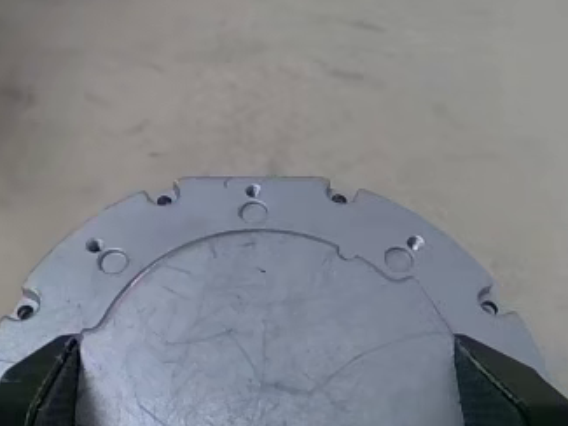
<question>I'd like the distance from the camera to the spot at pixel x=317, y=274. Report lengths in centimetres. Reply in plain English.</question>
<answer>That's 10.8 centimetres.</answer>
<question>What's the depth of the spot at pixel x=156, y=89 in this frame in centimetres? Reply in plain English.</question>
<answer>Close to 19.4 centimetres.</answer>
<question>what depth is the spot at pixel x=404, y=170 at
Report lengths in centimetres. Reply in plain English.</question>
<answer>Close to 18.5 centimetres.</answer>
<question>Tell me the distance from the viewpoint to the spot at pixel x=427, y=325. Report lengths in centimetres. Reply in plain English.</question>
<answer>It's roughly 10.5 centimetres from the lens.</answer>
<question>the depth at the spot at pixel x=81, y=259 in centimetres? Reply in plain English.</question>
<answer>Close to 11.0 centimetres.</answer>
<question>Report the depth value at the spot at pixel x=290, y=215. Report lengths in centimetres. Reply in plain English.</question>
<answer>I'd estimate 11.7 centimetres.</answer>
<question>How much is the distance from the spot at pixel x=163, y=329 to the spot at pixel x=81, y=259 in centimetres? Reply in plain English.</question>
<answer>2.1 centimetres</answer>
